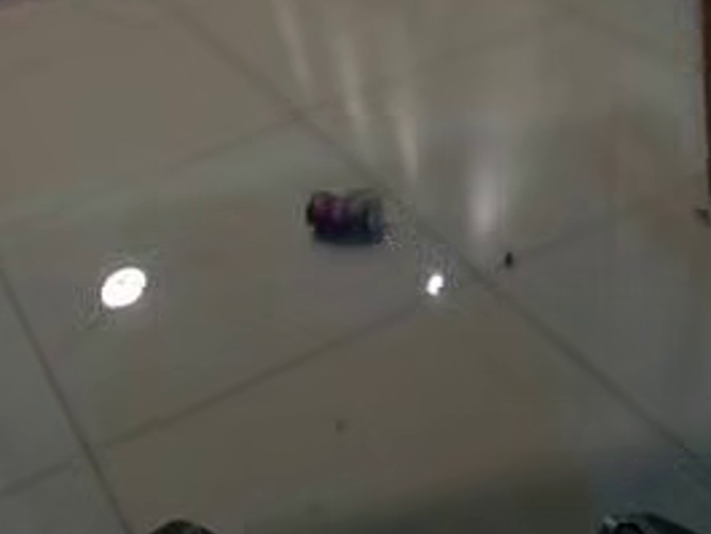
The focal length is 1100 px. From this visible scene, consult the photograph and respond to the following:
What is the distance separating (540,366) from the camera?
3.967 ft

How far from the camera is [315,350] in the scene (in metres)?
1.27

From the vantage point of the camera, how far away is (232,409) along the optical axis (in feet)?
3.98

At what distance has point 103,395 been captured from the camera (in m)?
1.25

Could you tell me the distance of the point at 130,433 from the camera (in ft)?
3.93

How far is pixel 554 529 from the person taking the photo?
3.373ft
